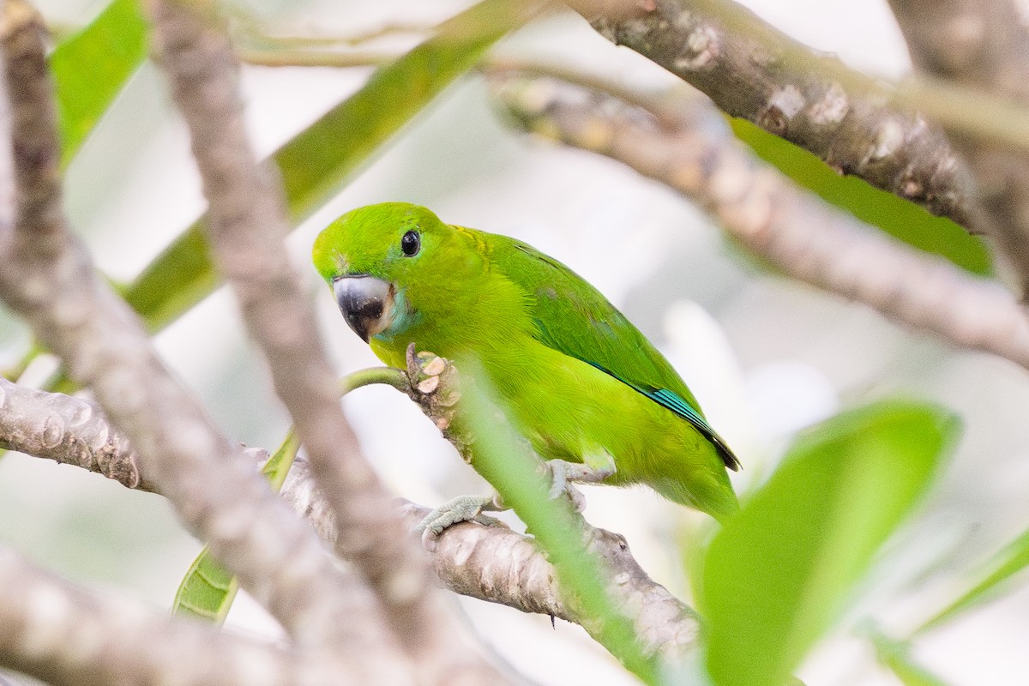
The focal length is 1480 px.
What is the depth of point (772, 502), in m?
0.21
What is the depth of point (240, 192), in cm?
19.3
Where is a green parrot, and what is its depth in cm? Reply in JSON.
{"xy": [529, 351], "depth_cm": 41.8}
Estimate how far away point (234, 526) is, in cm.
20.1
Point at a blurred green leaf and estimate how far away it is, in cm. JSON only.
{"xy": [869, 201], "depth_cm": 36.3}
